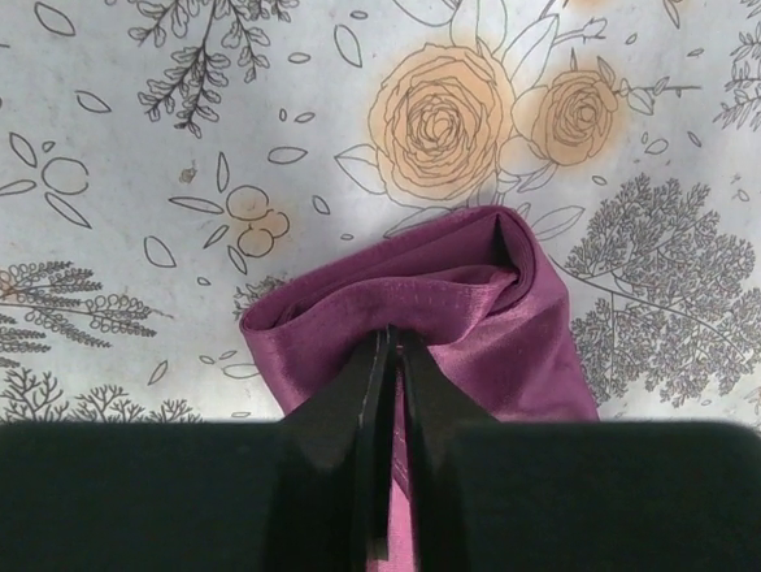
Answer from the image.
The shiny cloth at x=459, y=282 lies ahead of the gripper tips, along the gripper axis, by 9 mm.
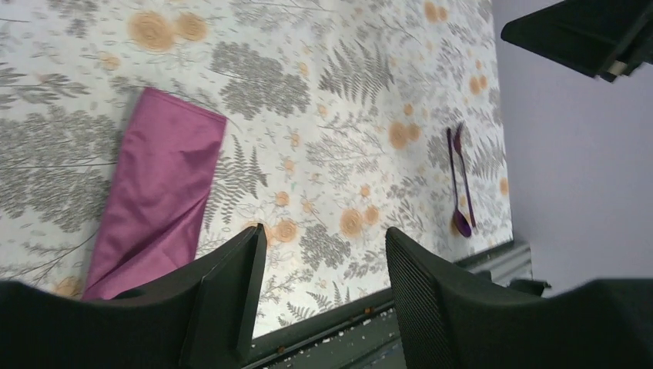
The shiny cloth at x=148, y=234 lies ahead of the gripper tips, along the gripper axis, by 80 mm.
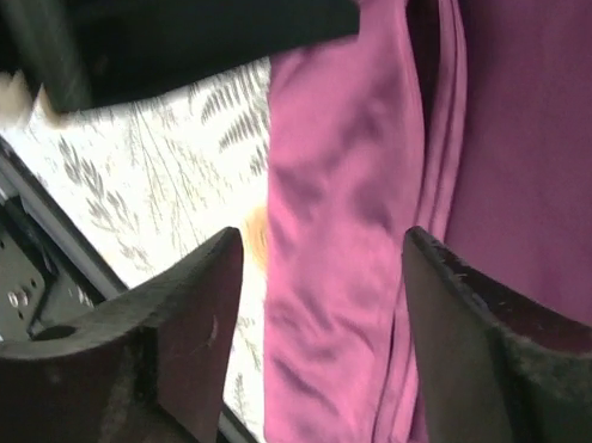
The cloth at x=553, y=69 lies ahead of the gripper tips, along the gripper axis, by 62 mm.
